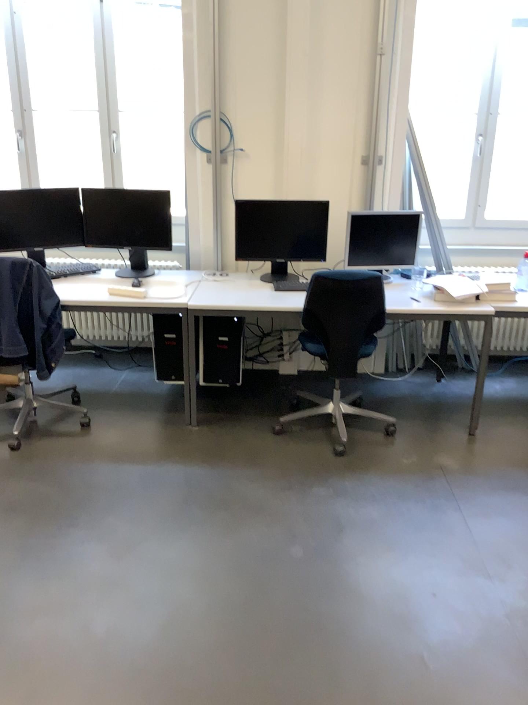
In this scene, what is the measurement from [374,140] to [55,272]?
83.9 inches

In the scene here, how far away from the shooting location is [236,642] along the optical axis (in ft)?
6.24

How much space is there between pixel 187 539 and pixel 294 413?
1.18 metres

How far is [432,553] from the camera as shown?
7.60 ft

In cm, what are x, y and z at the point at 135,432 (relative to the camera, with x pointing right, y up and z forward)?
(-71, -49, 326)

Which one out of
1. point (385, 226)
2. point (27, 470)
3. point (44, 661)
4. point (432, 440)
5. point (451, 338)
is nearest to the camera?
point (44, 661)

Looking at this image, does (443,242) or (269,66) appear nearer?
(269,66)

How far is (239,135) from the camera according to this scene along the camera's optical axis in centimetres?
367

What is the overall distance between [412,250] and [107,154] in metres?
2.31

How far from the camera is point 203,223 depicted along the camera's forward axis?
12.6 feet

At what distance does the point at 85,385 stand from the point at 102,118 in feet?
6.32

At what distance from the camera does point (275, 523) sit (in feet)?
8.18

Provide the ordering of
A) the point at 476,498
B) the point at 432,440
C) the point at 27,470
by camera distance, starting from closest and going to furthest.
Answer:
the point at 476,498 < the point at 27,470 < the point at 432,440

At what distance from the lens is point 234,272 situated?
381 cm

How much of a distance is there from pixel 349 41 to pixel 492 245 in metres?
1.78

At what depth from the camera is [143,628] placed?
1.95 m

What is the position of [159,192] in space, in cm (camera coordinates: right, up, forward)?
(-63, 92, 356)

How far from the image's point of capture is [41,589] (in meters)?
2.11

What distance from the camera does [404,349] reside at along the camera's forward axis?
13.6ft

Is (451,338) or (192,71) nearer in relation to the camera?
(192,71)

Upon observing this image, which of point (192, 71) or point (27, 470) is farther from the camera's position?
point (192, 71)

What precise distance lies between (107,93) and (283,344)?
7.17 feet

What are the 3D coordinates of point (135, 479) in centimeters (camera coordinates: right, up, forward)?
(-61, -64, 280)
